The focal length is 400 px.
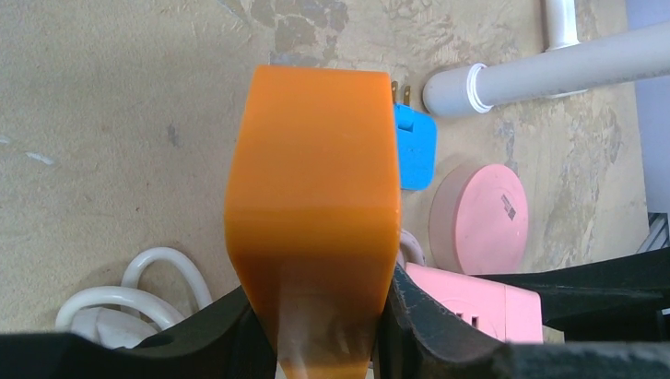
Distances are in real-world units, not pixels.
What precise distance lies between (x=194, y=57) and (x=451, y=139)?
0.203 meters

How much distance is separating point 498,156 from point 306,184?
328 millimetres

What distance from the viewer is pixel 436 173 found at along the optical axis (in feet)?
1.016

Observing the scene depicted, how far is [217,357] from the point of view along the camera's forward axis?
0.069 meters

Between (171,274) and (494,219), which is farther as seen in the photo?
(494,219)

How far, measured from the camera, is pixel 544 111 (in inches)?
15.93

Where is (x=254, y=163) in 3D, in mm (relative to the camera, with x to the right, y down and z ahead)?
(-14, -5, 71)

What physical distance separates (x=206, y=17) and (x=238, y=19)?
0.017 m

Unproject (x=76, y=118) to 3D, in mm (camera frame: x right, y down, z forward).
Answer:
(-111, -31, 176)

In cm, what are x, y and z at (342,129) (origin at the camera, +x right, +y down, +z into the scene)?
(0.2, -1.2, 7.7)

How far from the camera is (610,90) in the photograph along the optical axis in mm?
502

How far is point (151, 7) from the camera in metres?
0.191

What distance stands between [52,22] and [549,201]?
437mm

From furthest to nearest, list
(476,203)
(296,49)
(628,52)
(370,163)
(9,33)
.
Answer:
(476,203) > (296,49) > (628,52) > (9,33) > (370,163)

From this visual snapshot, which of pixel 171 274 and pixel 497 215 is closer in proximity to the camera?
pixel 171 274

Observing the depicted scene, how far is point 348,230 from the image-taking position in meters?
0.068

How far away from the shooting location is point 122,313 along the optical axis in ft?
0.613

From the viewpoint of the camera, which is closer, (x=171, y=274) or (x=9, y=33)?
(x=9, y=33)

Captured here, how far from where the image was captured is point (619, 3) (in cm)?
51.2

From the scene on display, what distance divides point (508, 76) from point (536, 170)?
0.200 m

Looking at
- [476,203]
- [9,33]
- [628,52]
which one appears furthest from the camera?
[476,203]

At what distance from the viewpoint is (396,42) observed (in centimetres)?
28.1
